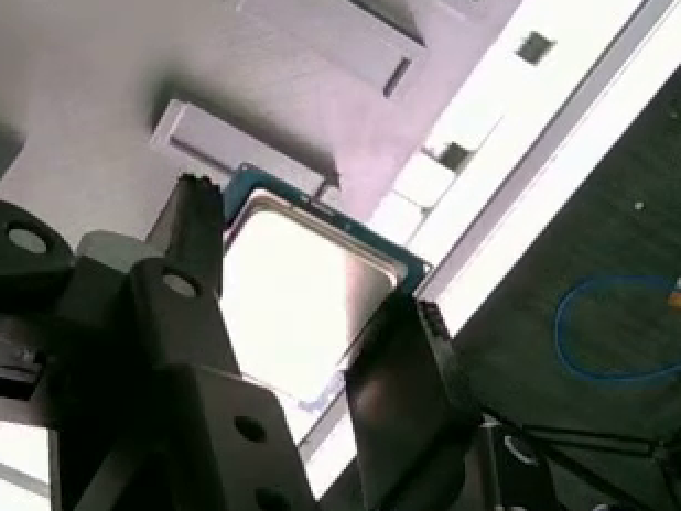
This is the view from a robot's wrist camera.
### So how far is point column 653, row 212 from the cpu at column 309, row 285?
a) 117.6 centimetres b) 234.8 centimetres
a

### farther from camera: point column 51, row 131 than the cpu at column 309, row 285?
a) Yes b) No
a

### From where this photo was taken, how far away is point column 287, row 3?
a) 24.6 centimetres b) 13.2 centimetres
a

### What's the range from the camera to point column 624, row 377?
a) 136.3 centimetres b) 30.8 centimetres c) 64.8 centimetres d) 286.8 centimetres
a

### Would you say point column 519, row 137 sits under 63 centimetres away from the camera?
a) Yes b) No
a

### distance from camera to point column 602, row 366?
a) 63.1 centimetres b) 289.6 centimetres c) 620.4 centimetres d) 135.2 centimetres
d

